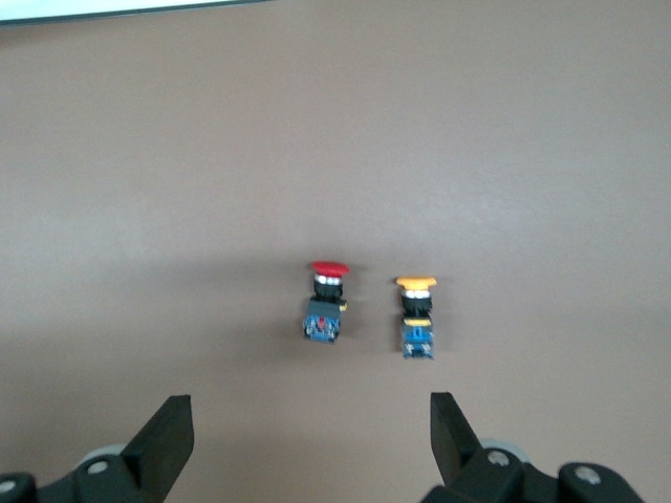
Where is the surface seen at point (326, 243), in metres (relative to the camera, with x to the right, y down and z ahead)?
(-0.012, -0.010, 0.428)

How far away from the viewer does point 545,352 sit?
409 millimetres

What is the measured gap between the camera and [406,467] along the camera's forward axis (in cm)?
43.0

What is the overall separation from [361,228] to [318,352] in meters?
0.140

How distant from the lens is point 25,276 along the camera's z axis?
1.536ft

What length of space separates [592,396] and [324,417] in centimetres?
27.6

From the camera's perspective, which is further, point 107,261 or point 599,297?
point 107,261

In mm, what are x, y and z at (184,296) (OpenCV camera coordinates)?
(-170, 48, 448)

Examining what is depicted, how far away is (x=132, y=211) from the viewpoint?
1.476 feet

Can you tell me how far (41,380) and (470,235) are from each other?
1.690ft

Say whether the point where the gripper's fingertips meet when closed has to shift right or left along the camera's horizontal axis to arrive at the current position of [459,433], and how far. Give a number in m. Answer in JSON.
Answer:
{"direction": "right", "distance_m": 0.047}

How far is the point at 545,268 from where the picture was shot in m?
0.405

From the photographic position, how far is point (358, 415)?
0.433 m

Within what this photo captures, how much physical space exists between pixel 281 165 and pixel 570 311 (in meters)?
0.331

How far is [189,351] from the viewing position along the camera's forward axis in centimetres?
45.1

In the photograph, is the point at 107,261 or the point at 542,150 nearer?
the point at 542,150

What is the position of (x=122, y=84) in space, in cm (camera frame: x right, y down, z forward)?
(-23.8, -18.6, 44.4)

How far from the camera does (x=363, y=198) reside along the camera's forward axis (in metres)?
0.421

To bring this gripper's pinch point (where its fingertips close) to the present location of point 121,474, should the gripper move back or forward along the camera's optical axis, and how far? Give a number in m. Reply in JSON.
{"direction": "back", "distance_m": 0.064}

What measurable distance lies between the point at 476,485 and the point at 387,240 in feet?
1.100

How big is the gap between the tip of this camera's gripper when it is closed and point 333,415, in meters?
0.296

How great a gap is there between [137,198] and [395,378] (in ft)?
1.127

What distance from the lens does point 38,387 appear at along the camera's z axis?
1.553 feet

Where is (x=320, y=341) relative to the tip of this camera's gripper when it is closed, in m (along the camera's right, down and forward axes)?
(-0.008, 0.034, 0.270)
